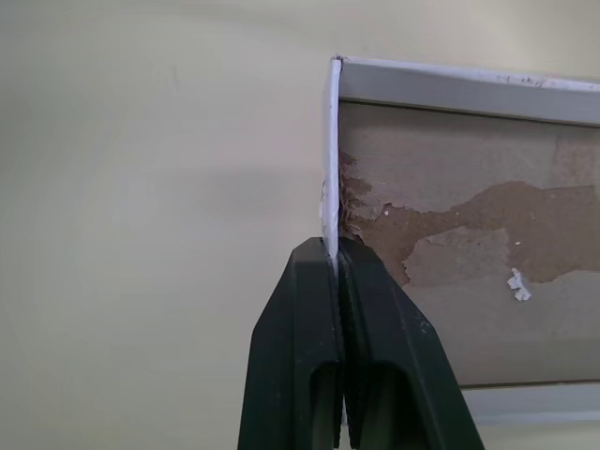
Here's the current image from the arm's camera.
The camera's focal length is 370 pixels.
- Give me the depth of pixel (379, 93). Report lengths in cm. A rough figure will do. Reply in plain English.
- Looks like 11 cm.
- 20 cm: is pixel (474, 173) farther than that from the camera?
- No
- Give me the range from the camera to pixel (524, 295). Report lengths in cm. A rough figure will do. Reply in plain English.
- The depth is 12 cm.
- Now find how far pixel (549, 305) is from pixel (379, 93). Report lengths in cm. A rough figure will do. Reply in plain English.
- Straight line: 9 cm.
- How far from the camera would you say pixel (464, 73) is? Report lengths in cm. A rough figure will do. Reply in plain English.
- Roughly 11 cm from the viewpoint.
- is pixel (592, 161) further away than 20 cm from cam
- No
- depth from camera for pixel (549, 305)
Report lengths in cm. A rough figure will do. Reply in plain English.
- It's roughly 12 cm from the lens.
